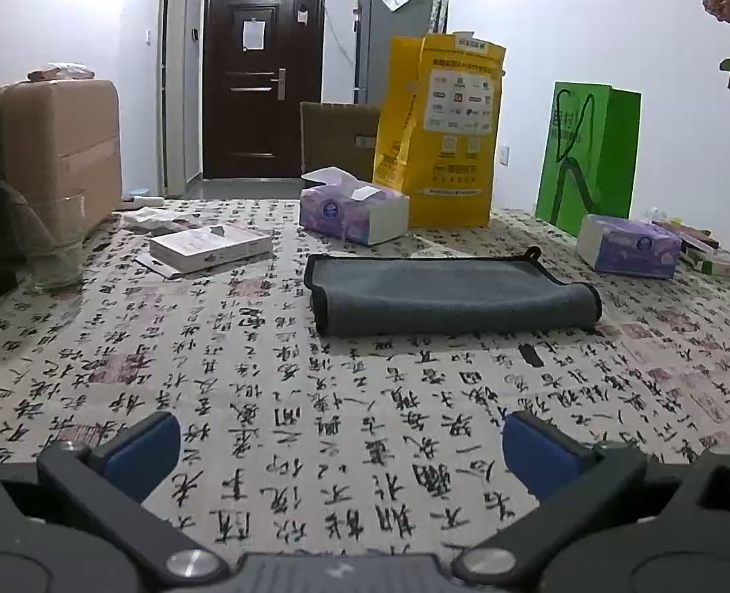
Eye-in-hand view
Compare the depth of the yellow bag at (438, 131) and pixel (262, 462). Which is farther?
the yellow bag at (438, 131)
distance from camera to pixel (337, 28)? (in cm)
434.7 centimetres
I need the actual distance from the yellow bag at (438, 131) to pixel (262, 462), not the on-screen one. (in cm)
57.4 centimetres
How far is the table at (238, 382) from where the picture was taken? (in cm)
36.5 centimetres
